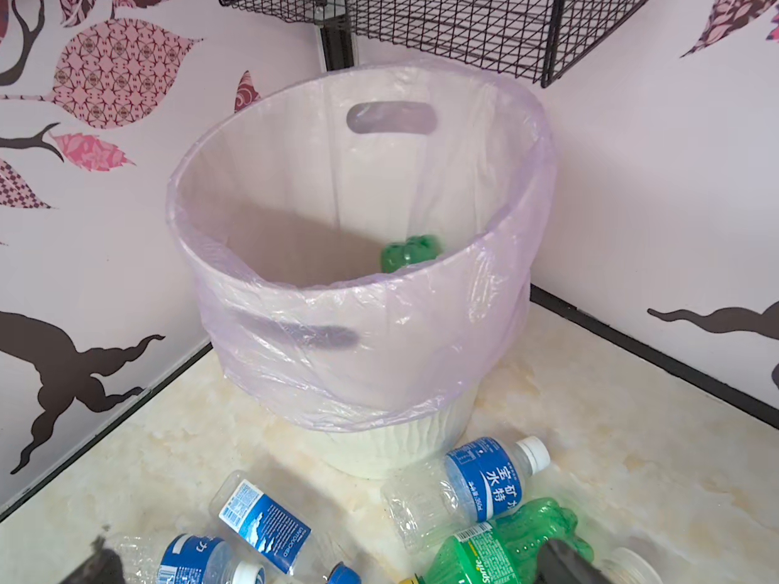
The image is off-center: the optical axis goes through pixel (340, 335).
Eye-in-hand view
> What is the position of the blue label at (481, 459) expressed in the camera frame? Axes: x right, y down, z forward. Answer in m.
(0.142, 0.118, 0.390)
